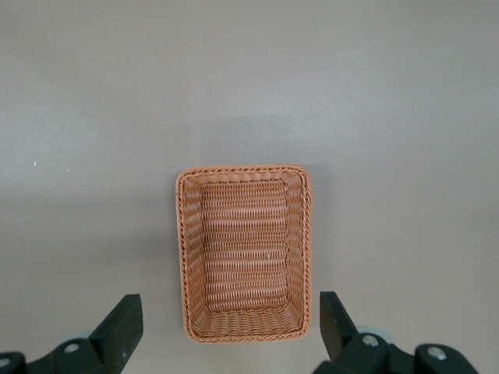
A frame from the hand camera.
Prompt: Would you say the basket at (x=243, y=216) is less than 0.8 meters from the gripper's fingertips? Return JSON.
Response: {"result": true}

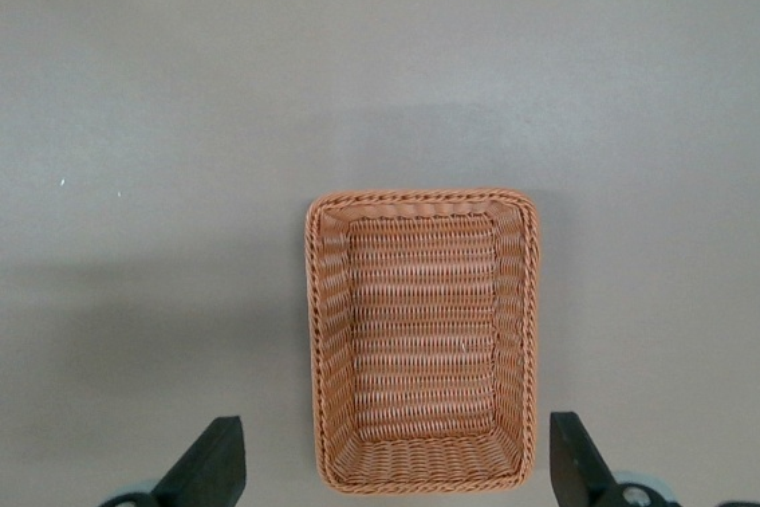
Prompt: Would you say the basket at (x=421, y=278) is less than 0.7 meters from the gripper's fingertips? Return JSON.
Response: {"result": true}

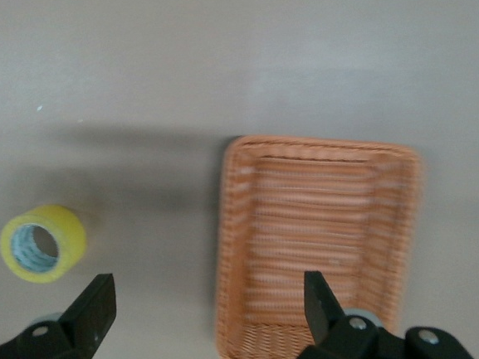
Prompt: Would you say the tape is less than 0.2 meters from the gripper's fingertips? Return JSON.
Response: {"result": false}

